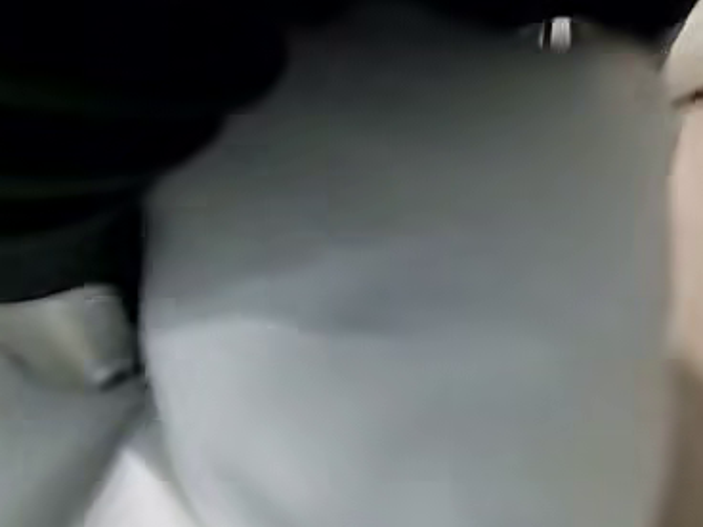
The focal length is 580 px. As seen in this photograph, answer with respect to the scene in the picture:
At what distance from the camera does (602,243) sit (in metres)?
0.076

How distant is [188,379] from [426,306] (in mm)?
38

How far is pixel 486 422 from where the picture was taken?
0.238 ft

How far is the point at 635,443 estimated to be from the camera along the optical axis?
78 millimetres

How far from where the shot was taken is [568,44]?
0.257 ft

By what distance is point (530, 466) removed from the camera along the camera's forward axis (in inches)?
2.89

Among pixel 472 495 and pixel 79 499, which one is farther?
pixel 79 499

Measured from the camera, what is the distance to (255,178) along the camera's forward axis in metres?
0.084

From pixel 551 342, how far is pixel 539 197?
20 mm

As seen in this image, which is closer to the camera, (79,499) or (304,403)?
(304,403)

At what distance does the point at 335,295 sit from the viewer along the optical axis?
0.080 metres

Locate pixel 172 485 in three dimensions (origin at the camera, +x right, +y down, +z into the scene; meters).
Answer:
(-0.028, 0.035, 0.092)

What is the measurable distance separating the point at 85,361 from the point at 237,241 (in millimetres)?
46

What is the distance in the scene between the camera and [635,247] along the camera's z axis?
0.077 metres

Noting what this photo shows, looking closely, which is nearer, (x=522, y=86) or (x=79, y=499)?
(x=522, y=86)

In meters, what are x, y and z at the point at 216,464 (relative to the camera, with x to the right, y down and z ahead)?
(-0.020, 0.029, 0.085)

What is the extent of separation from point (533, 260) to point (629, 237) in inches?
0.58

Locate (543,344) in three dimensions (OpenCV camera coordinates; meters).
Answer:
(0.025, 0.011, 0.074)

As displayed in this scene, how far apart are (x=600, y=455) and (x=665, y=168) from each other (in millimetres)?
43

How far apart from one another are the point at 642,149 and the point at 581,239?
0.053 feet

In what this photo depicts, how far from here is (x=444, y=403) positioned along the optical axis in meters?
0.073
